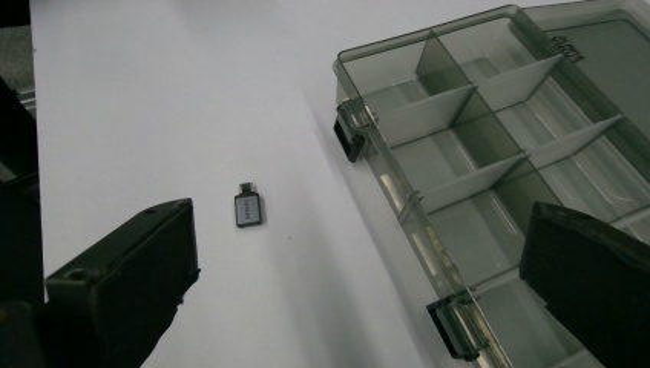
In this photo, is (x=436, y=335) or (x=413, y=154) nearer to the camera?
(x=436, y=335)

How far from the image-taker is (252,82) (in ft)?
0.791

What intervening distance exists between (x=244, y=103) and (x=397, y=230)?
135 millimetres

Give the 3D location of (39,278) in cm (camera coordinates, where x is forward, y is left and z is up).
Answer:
(19.9, 17.2, -5.7)

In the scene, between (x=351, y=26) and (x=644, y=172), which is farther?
(x=351, y=26)

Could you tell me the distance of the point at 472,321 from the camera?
0.140m

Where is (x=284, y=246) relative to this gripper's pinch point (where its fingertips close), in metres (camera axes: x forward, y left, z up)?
(0.077, 0.032, -0.029)

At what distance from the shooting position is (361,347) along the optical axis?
6.60 inches

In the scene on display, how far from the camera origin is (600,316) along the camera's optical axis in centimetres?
6.6

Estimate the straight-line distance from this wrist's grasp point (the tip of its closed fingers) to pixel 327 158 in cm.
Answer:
10.4

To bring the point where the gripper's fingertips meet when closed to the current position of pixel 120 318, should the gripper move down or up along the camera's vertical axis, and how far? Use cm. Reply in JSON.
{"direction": "down", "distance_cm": 1.8}

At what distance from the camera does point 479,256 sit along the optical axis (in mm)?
187

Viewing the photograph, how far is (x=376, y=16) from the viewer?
27.2 centimetres

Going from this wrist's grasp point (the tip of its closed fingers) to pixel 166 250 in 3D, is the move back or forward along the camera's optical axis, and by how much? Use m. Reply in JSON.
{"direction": "back", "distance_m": 0.039}

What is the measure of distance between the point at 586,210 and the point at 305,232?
16.8 cm

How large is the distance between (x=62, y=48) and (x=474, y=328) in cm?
33.6

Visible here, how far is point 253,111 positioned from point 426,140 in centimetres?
11.9

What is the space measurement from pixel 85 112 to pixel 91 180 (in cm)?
5.6

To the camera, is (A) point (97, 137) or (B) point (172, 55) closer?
(A) point (97, 137)

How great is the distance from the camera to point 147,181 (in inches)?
8.14

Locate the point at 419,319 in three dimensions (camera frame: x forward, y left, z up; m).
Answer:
(0.173, -0.049, -0.071)

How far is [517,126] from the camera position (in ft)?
0.736

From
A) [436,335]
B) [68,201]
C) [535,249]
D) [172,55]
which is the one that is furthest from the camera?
[172,55]

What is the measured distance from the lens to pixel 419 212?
15.9cm

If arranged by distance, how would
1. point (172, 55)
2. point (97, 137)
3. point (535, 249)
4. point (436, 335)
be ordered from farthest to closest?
point (172, 55) → point (97, 137) → point (436, 335) → point (535, 249)

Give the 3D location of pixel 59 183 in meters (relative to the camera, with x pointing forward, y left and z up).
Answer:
(0.207, 0.166, 0.000)

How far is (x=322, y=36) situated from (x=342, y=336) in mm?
215
